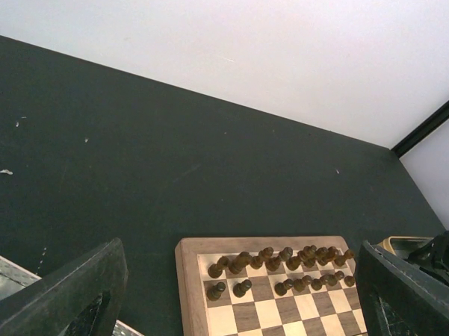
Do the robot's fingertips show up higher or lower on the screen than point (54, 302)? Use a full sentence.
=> The robot's fingertips are higher in the photo.
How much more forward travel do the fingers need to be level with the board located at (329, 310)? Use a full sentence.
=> The gripper's remaining advance to be level with the board located at (329, 310) is 0.194 m.
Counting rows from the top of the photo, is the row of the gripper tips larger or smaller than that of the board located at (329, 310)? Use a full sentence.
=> The row number is smaller for the gripper tips.
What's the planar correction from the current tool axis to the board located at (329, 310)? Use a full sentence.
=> In the tool frame, pointing the fingers straight at the board located at (329, 310) calls for a shift of 0.117 m right and 0.282 m down.
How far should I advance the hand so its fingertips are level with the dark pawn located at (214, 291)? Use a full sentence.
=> Ignoring sideways offset, the dark pawn located at (214, 291) is ahead of the fingertips along the approach axis by 0.155 m.
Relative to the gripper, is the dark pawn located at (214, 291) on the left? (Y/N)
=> Y.
